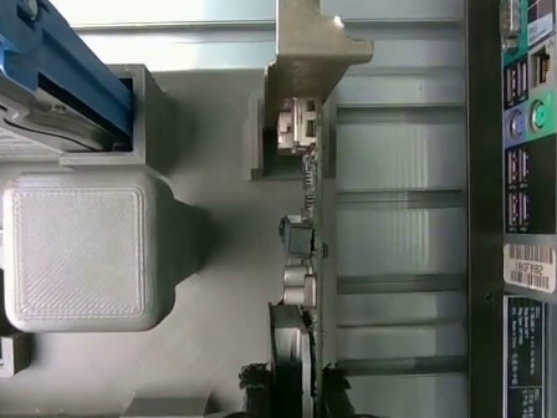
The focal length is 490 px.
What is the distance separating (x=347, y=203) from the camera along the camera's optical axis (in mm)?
233

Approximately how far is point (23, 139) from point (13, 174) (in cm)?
7.3

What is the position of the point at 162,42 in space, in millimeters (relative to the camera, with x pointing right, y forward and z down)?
(-55, 234, -78)

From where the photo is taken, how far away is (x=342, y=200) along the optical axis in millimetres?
233

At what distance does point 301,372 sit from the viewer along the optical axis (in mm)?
138

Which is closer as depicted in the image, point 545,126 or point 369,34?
point 545,126

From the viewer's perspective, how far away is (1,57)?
0.094 m

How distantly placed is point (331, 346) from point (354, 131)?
102 mm

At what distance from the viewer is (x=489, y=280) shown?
8.55 inches

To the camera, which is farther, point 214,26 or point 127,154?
point 214,26

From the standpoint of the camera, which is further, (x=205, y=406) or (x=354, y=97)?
(x=354, y=97)

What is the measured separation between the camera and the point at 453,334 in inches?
9.11

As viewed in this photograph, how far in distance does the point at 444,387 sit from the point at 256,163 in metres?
0.142

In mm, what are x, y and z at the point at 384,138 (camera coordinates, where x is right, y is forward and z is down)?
(50, 234, -33)

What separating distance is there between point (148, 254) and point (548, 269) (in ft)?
0.524

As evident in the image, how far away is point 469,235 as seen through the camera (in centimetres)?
21.7

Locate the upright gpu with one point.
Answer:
(302,238)

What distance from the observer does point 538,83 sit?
192 mm
